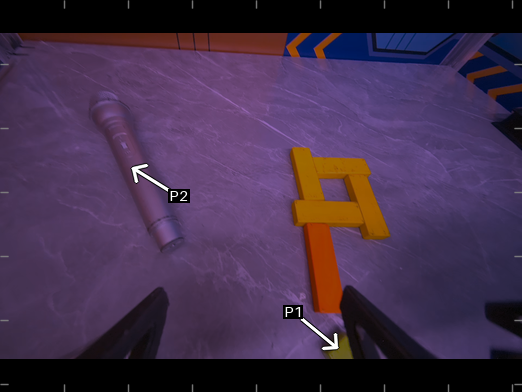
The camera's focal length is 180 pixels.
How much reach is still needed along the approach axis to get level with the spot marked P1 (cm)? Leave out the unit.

2.9

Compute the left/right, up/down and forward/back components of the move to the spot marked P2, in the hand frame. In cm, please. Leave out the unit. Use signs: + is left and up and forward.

[14.2, 1.5, 13.9]

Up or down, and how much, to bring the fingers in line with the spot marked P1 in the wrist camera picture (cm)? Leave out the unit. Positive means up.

-11.0

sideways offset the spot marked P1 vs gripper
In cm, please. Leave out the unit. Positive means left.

-7.6

